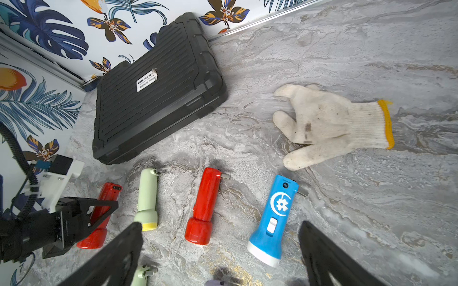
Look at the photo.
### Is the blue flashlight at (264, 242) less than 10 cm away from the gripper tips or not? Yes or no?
No.

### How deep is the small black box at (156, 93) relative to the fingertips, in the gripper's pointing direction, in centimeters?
About 32.0 cm.

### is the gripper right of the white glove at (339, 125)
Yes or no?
No.

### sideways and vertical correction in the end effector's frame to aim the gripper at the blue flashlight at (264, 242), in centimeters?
Right: 6.0 cm, down: 13.7 cm.

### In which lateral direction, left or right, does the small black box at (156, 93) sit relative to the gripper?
Left.

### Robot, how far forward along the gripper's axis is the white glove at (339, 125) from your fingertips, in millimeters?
About 184 mm.

